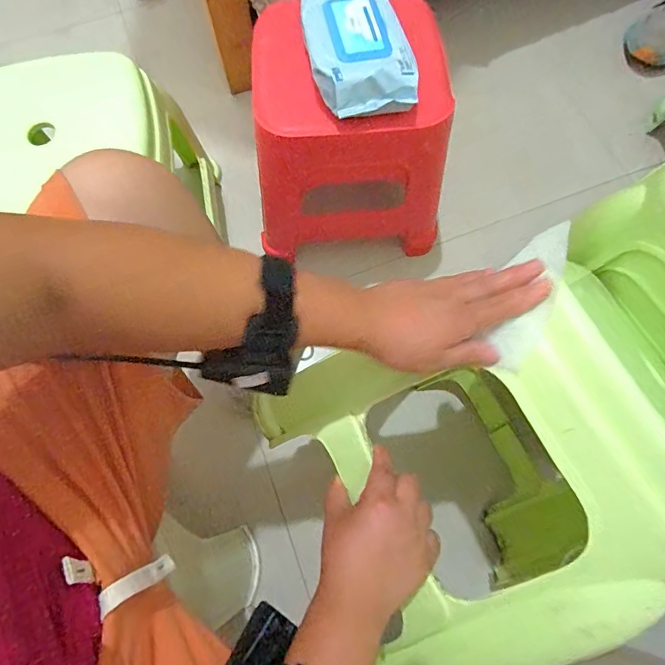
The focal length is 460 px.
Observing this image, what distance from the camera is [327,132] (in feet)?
1.792

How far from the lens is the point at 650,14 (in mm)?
989

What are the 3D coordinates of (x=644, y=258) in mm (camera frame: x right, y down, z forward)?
(324, -78, 493)

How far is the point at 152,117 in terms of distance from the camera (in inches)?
23.32

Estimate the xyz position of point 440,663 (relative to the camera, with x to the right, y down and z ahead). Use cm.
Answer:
(8.8, 27.2, 40.8)

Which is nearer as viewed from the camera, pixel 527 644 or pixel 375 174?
pixel 527 644

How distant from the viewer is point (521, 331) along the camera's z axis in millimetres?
364

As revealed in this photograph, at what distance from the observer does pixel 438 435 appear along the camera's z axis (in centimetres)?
73.7

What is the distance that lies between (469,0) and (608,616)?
1.228 meters

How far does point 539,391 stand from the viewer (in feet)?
1.195

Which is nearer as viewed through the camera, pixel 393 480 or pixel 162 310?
pixel 162 310

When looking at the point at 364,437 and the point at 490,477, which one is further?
the point at 490,477

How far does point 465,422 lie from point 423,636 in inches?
13.81

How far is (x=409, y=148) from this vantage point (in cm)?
58.4

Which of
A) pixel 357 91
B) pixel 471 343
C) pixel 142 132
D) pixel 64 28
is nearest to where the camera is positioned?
pixel 471 343

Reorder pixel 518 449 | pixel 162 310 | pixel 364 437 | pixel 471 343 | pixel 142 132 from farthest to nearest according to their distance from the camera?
1. pixel 518 449
2. pixel 142 132
3. pixel 364 437
4. pixel 471 343
5. pixel 162 310

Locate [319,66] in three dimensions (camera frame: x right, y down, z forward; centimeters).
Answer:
(-1.6, -30.4, 51.0)

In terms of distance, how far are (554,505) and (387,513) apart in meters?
0.389

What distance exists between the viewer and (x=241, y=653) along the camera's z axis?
339 millimetres

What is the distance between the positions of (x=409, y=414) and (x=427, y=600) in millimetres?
370

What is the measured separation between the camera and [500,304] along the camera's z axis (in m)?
0.360

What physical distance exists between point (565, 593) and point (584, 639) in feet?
0.099

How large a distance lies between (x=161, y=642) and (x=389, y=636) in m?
0.188
